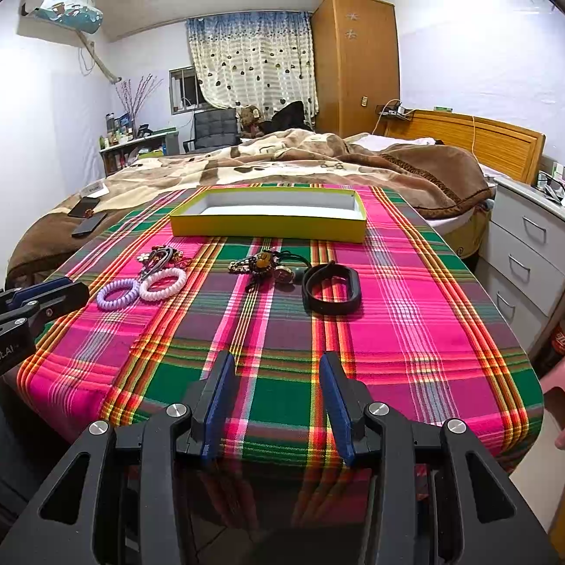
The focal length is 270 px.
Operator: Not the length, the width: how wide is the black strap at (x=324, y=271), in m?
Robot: 0.05
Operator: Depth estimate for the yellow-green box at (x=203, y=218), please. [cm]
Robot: 36
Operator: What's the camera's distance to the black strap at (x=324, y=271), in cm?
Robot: 26
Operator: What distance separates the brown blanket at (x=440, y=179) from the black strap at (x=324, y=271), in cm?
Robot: 86
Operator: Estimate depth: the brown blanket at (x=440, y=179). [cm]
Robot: 78
